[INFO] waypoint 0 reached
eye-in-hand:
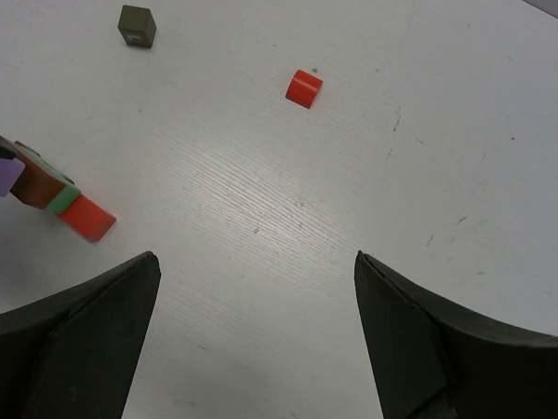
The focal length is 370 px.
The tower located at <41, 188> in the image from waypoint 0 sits 294 mm from the camera.
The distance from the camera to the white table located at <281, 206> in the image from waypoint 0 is 391 mm.
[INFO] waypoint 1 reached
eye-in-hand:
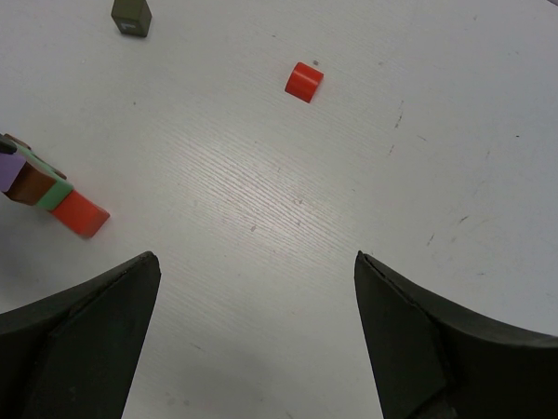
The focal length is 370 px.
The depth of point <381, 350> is 113 mm.
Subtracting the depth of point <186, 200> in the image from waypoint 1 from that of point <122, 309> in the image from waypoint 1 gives -264 mm.
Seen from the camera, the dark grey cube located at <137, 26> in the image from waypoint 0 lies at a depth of 389 mm.
